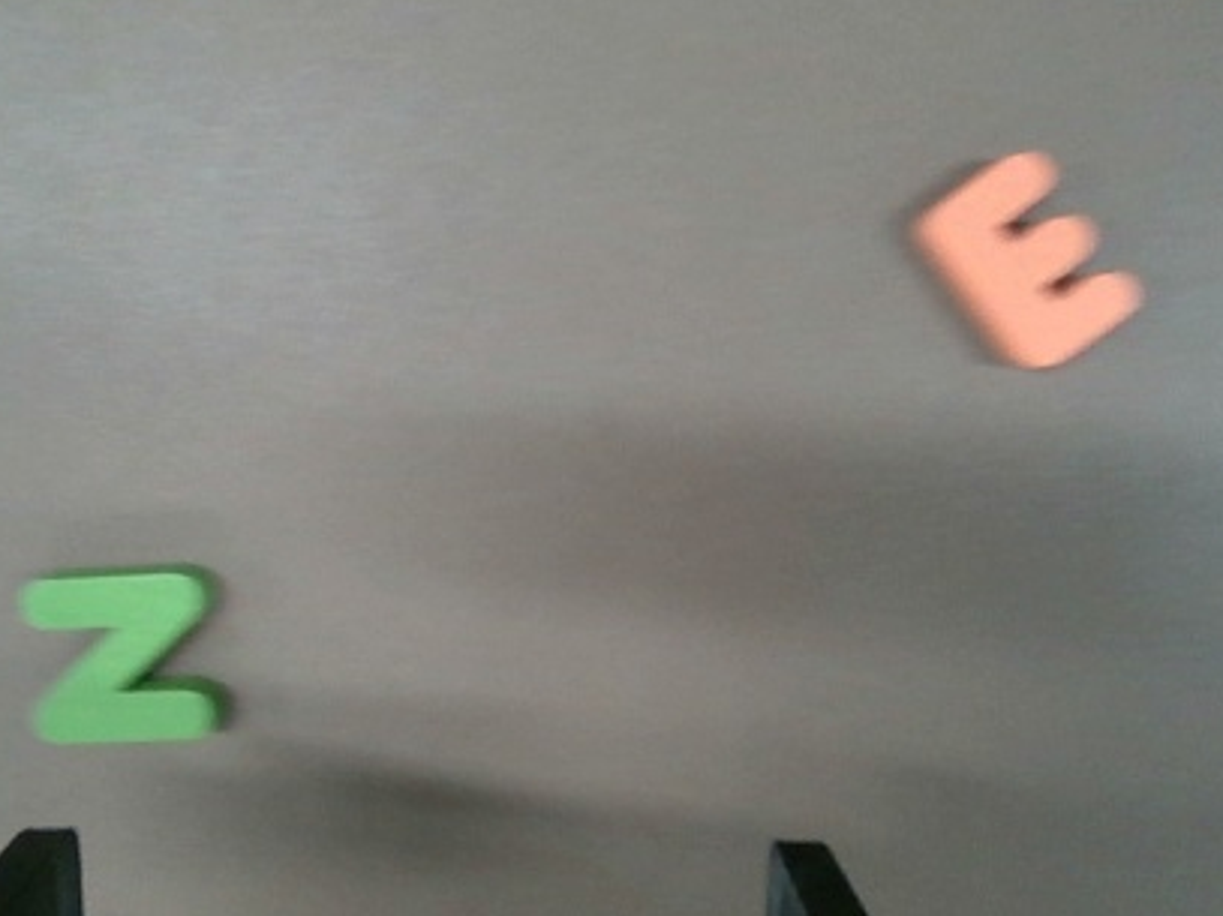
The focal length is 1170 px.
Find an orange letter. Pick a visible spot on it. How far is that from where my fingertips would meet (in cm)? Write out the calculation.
Where the fingertips would meet: pixel (425, 894), depth ≈ 16.4 cm
Orange letter: pixel (1008, 268), depth ≈ 18.5 cm
Ahead = object depth - fingertip depth = 18.5 - 16.4 = 2.1 cm
Right of the fingertips ≈ 9.1 cm
Down from the fingertips ≈ -9.2 cm
Distance = √(ahead² + right² + down²) = √(2.1² + 9.1² + (-9.2)²) = 13.1 cm
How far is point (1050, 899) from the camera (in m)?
0.201
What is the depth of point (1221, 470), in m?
0.193
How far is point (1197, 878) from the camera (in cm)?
19.9
